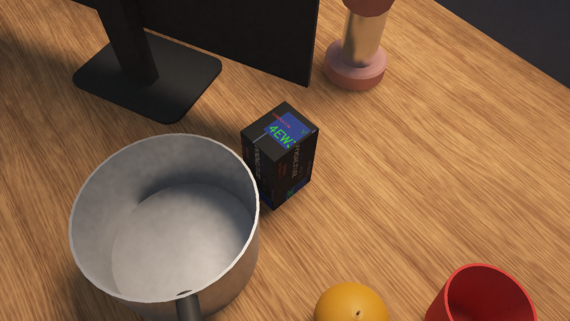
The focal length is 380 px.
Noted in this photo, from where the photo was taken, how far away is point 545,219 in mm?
548

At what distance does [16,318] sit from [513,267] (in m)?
0.623

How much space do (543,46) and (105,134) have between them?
777 mm

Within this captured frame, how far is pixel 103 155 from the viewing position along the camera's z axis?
1.917 ft

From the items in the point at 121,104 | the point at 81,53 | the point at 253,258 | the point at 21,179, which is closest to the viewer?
the point at 253,258

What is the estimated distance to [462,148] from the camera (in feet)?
2.013

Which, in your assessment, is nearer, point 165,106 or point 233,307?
point 233,307

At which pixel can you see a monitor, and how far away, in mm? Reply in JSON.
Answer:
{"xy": [186, 69], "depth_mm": 679}

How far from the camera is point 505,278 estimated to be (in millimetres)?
401

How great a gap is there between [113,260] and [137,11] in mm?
350

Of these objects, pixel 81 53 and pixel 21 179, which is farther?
pixel 81 53

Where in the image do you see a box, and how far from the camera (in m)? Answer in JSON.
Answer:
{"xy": [280, 153], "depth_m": 0.443}

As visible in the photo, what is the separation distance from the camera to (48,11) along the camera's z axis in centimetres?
77.2

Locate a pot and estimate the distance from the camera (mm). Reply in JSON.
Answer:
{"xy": [168, 227], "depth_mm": 519}

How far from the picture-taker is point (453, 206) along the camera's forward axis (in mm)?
555

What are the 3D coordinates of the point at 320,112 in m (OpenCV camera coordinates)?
(0.061, -0.081, 0.646)

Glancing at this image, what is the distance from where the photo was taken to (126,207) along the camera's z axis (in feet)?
1.694

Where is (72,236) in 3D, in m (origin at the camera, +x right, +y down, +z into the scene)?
(-0.218, 0.078, 0.394)

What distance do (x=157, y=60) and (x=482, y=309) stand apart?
2.064 feet

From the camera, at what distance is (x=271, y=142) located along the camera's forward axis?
0.451 m
